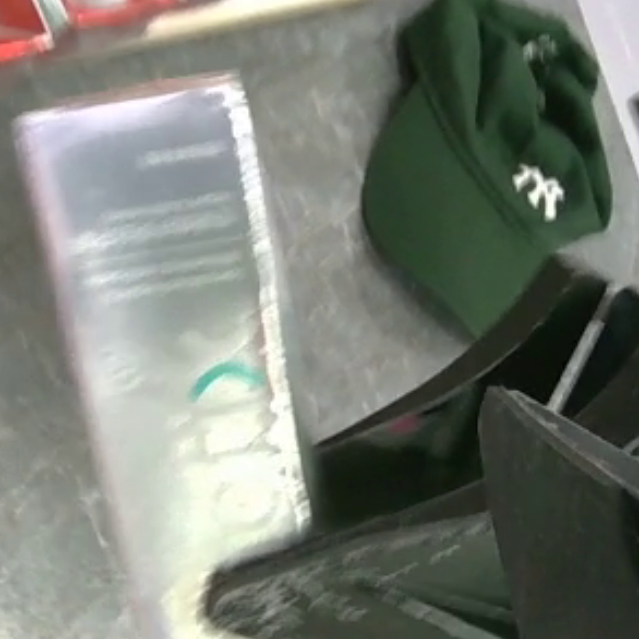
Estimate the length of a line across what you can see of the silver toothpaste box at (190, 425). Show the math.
Real size ≈ 4.4 cm
Opposite edges: (94, 445), (291, 406)
Size in pixels = √((291 − 94)² + (445 − 406)²) = 201 px
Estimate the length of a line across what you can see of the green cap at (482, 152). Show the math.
Real size ≈ 15.5 cm
Opposite edges: (405, 65), (563, 243)
Size in pixels = √((563 − 405)² + (243 − 65)²) = 238 px
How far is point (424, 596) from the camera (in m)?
0.19
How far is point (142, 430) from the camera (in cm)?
18.5
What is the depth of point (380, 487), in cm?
23.2
